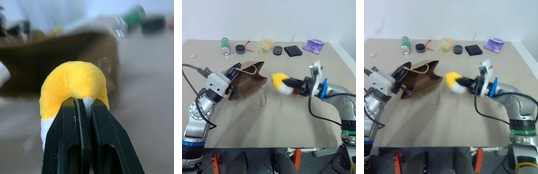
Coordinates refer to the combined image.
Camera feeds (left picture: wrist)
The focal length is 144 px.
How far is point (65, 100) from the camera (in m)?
0.088
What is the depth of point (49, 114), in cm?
9.9
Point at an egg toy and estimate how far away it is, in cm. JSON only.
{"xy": [72, 85], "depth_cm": 9.5}
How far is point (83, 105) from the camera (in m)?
0.079
